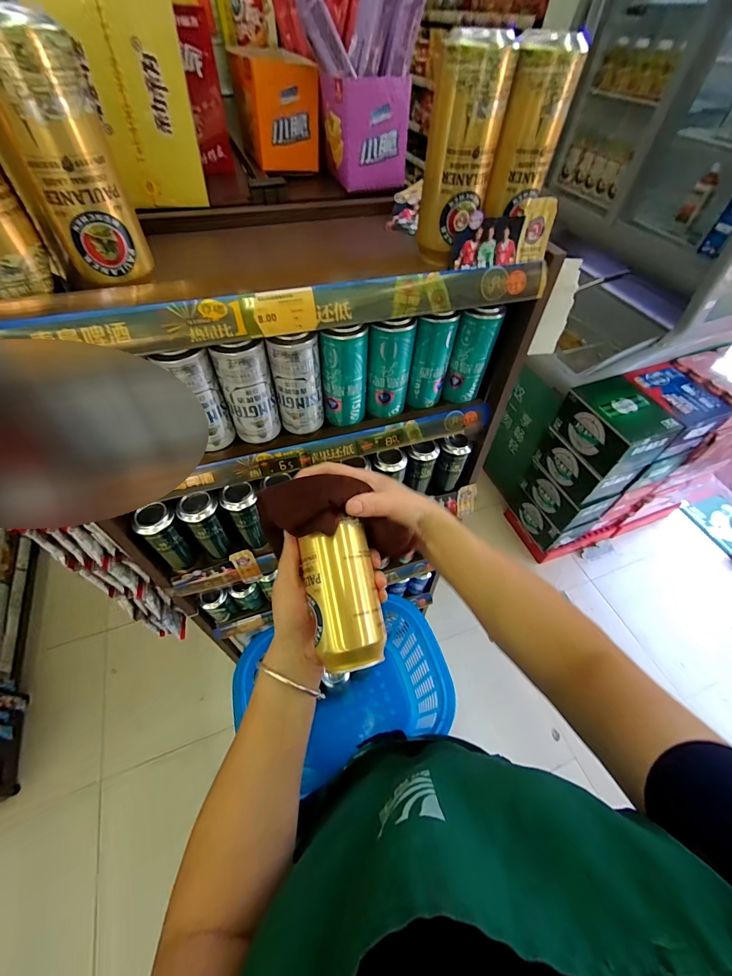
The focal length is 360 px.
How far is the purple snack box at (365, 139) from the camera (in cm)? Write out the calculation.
Edge pixels: (365, 77), (365, 193)
Actual size ≈ 16.7 cm
Apparent size = 193 - 77 = 116 px
Depth = focal length × actual size / apparent size = 360 × 16.7 / 116 = 51.8 cm
